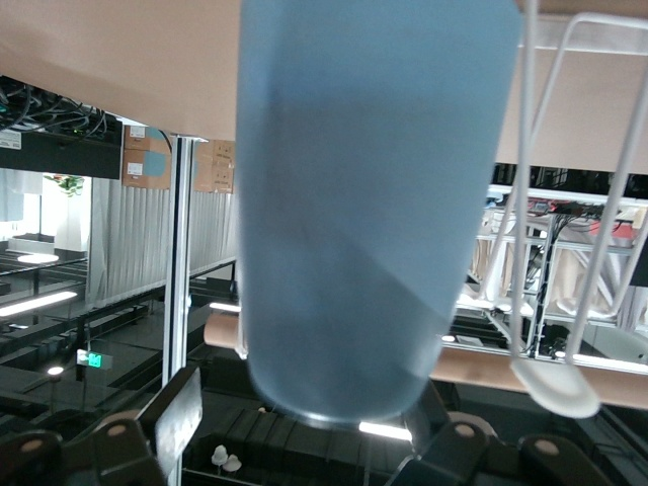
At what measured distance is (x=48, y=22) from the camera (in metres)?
0.286

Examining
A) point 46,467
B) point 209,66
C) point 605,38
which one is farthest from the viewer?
point 209,66

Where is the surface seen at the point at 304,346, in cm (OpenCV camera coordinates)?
(-0.7, 3.1, 12.1)

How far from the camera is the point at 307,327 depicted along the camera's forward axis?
0.120m

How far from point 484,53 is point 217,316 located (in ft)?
0.481

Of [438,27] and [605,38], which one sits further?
[605,38]

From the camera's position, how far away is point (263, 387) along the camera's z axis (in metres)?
0.127

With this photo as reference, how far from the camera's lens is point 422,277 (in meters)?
0.117

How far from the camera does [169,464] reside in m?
0.118

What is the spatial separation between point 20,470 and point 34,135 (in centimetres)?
75.0

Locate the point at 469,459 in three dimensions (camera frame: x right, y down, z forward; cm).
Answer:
(3.5, 5.2, 9.6)

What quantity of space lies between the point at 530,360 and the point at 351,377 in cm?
6.1

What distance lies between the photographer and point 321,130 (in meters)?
0.107

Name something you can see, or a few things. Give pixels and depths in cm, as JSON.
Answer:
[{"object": "looped prong", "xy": [552, 385], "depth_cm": 11.9}, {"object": "cup", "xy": [354, 203], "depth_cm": 11.0}]

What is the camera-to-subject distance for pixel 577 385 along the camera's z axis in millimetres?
119

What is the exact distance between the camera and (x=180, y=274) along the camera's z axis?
959 mm

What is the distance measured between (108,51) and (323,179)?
0.330 metres

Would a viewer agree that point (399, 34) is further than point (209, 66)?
No
